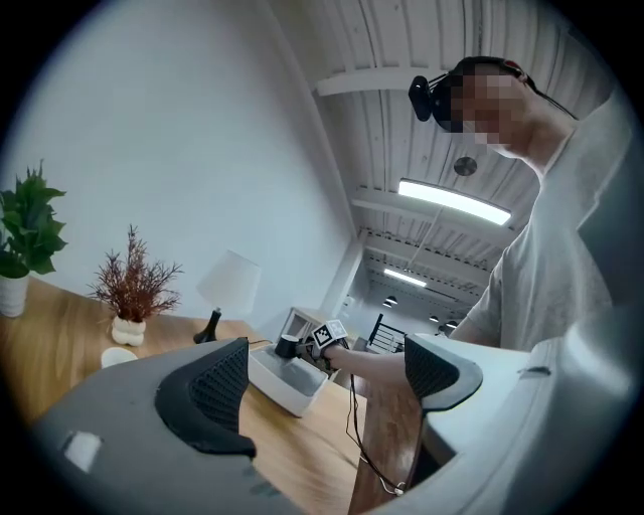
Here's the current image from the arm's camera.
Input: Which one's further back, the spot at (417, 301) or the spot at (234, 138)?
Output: spot at (417, 301)
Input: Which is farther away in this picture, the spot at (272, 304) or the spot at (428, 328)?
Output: spot at (428, 328)
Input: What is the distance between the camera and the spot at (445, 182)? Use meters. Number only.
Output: 1.56
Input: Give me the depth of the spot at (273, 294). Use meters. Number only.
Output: 1.66
